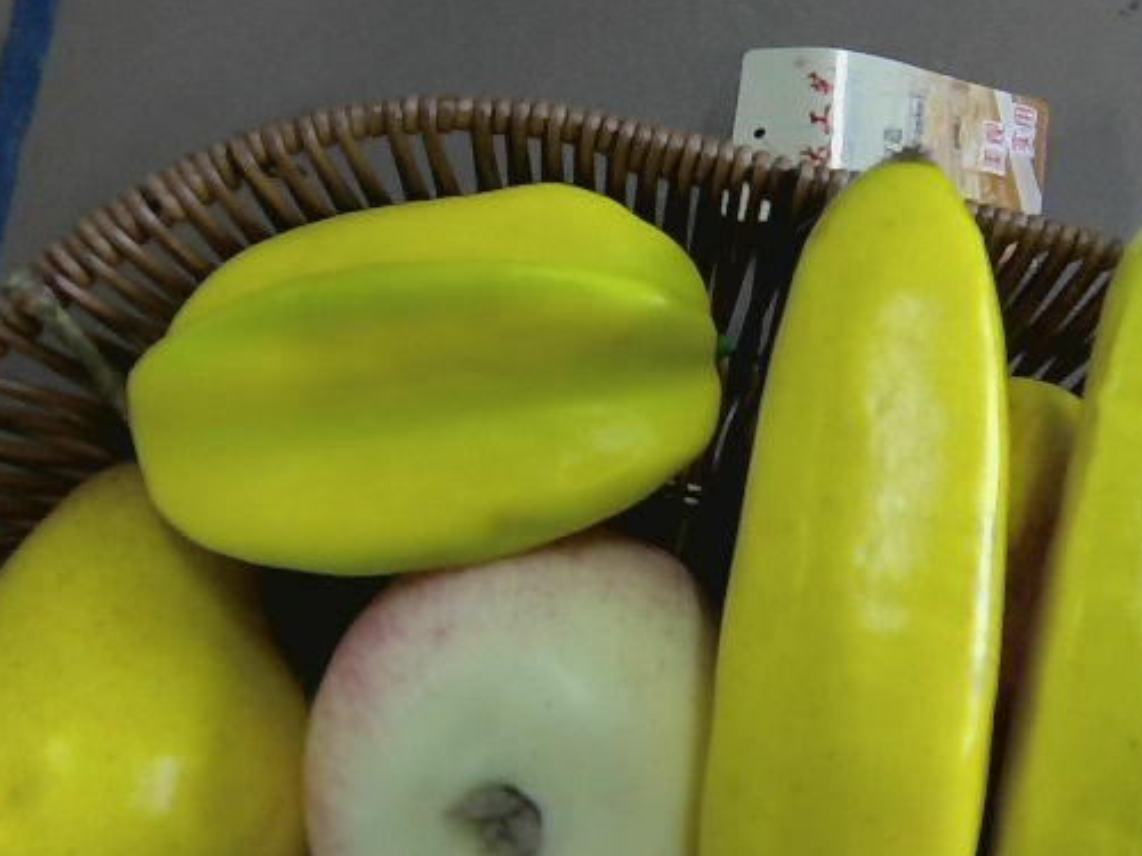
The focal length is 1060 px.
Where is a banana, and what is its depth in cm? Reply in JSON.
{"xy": [862, 615], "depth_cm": 13.7}
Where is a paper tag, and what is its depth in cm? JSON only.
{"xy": [825, 106], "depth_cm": 23.3}
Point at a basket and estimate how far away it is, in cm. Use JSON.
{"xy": [58, 338], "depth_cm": 19.2}
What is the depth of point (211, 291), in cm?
18.5
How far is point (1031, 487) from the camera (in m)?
0.157
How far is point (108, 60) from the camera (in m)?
0.233
